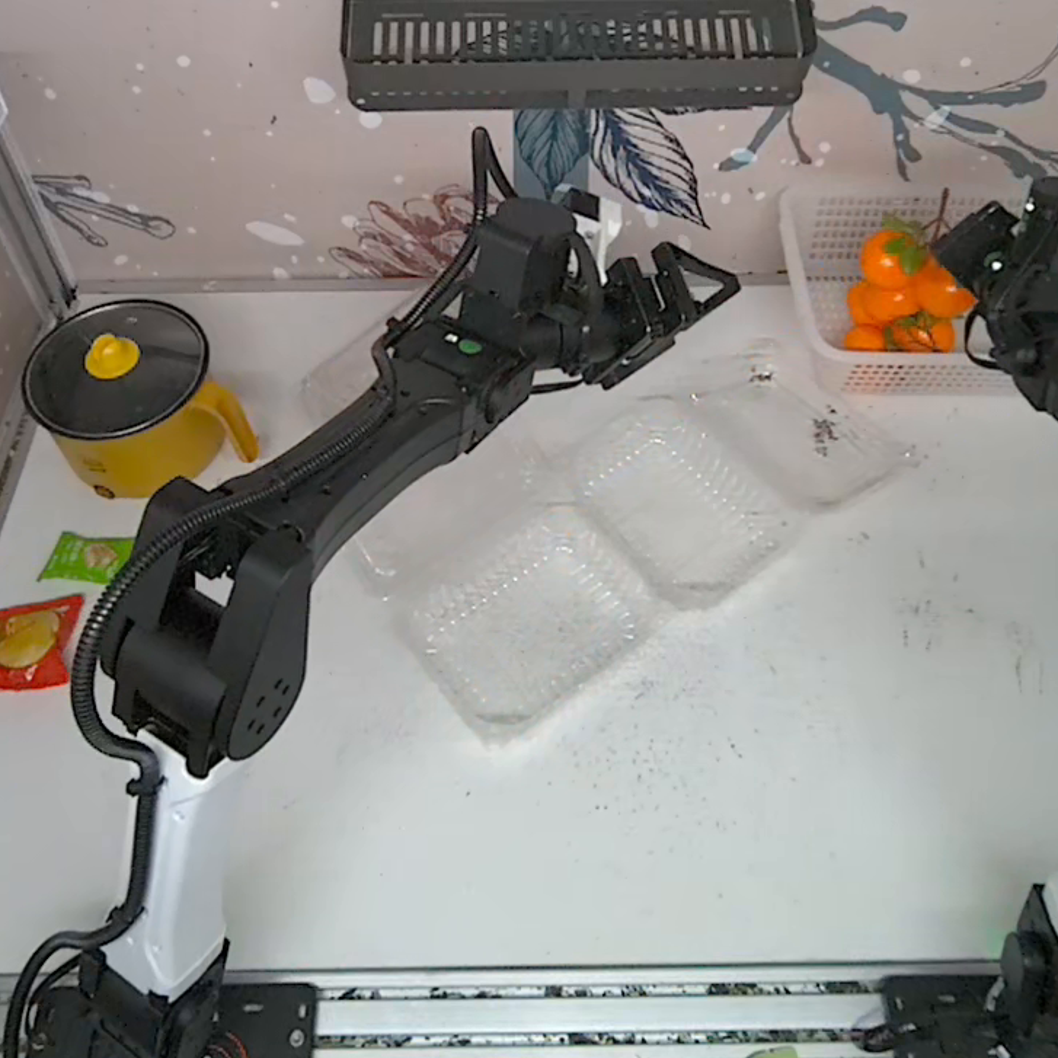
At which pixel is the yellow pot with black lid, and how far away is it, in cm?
(130, 403), 105.0 cm
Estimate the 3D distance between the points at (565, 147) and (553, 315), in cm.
43.9
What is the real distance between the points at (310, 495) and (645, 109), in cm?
69.8
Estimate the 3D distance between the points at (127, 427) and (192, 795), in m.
0.464
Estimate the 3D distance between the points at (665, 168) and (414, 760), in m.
0.675
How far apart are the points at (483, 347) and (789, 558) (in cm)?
44.6
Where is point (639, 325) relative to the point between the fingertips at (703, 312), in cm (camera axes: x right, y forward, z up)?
-6.3, -8.7, -1.5
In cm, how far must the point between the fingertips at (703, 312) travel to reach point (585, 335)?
13.7
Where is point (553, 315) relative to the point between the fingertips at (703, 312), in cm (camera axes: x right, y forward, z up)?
-12.7, -9.9, -0.8
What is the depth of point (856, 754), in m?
0.885
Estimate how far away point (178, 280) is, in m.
1.263
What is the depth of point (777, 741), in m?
0.893
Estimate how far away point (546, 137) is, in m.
1.143
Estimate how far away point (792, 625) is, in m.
0.956
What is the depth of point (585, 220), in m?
0.838
